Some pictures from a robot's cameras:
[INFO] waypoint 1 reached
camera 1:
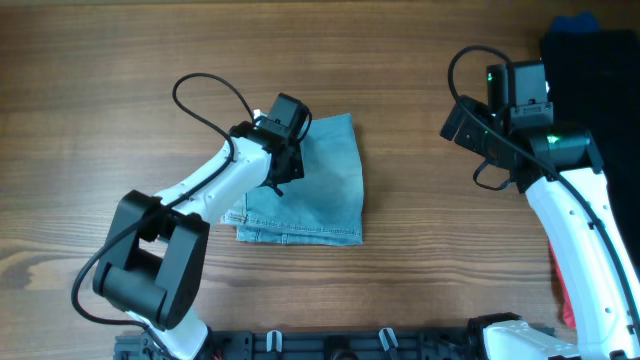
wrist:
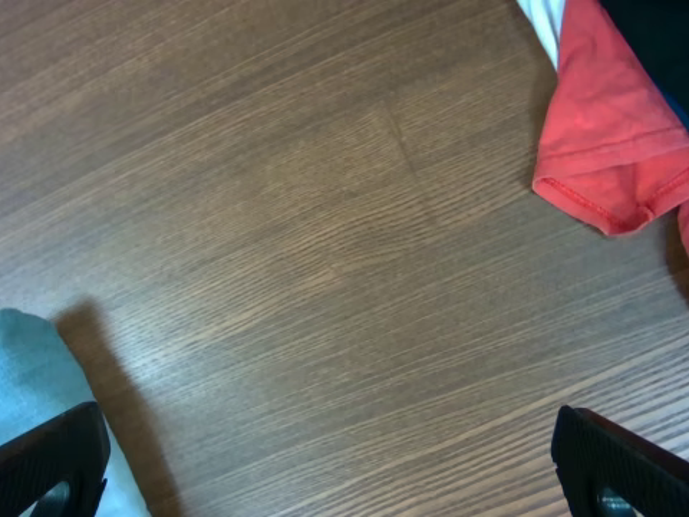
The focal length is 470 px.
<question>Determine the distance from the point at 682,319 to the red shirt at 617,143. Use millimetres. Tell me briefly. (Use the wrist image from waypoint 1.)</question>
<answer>roughly 117 mm</answer>
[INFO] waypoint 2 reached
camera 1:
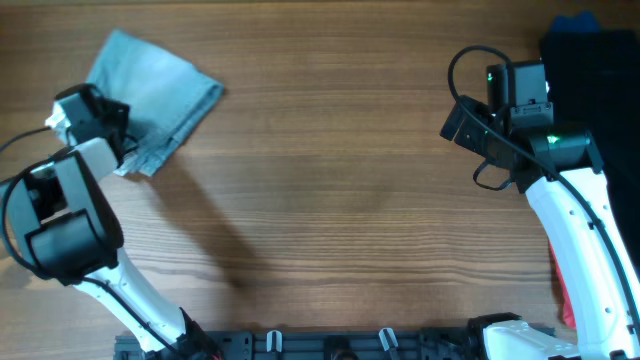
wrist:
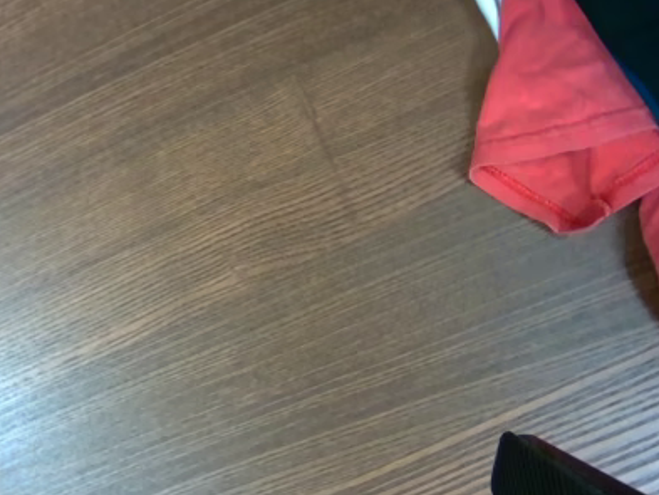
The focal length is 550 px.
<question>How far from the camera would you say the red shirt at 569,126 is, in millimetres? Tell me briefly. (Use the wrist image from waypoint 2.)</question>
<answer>Depth: 315 mm.</answer>
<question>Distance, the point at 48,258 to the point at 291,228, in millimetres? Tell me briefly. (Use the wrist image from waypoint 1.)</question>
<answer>Approximately 183 mm.</answer>
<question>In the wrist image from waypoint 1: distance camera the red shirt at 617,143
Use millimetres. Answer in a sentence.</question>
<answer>Its depth is about 292 mm.</answer>
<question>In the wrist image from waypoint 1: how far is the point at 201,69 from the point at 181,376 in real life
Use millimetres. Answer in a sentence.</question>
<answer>It's about 222 mm.</answer>
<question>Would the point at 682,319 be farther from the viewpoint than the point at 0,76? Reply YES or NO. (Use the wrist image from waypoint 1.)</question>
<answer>NO</answer>
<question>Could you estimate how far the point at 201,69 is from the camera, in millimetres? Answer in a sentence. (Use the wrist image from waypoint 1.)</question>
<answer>It's 340 mm away.</answer>
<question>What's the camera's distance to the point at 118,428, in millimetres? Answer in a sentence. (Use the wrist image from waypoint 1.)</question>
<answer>I'd say 320 mm.</answer>
